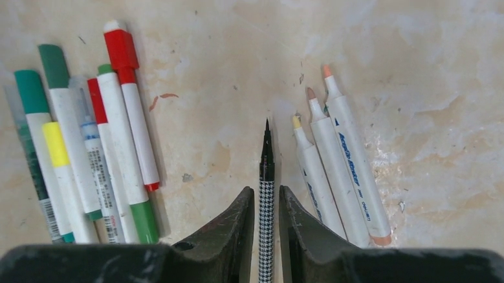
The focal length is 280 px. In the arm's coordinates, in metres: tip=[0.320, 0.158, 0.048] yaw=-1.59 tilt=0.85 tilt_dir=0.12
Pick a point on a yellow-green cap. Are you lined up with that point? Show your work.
Yellow-green cap: pixel (50, 127)
Where the gripper would land if lowered straight down: (273, 186)
Gap right in the picture: about -0.153 m
Gap up in the picture: about 0.035 m
Picture right, in the arm's axes = (cos(yaw), sin(yaw)) = (cos(-1.59), sin(-1.59)) = (-0.019, -1.000)
Picture up, in the arm's axes = (-sin(yaw), cos(yaw)) = (1.000, -0.019)
Move = gap right * picture right + gap up * picture up = -0.153 * (-0.019, -1.000) + 0.035 * (1.000, -0.019) = (0.038, 0.152) m
Goal = tip + move = (0.320, 0.158) + (0.038, 0.152) = (0.358, 0.310) m
Length of the move = sqrt(0.038^2 + 0.152^2) = 0.157 m
Lined up (within 0.02 m)? 0.157 >= 0.02, so no
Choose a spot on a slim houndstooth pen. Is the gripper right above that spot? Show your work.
Slim houndstooth pen: pixel (267, 158)
Where the gripper would land if lowered straight down: (273, 186)
Gap right in the picture: about -0.004 m
Gap up in the picture: about 0.016 m
Picture right, in the arm's axes = (cos(yaw), sin(yaw)) = (cos(-1.59), sin(-1.59)) = (-0.019, -1.000)
Picture up, in the arm's axes = (-sin(yaw), cos(yaw)) = (1.000, -0.019)
Move = gap right * picture right + gap up * picture up = -0.004 * (-0.019, -1.000) + 0.016 * (1.000, -0.019) = (0.016, 0.004) m
Goal = tip + move = (0.320, 0.158) + (0.016, 0.004) = (0.336, 0.162) m
Length of the move = sqrt(0.016^2 + 0.004^2) = 0.016 m
Lined up (within 0.02 m)? 0.016 < 0.02, so yes
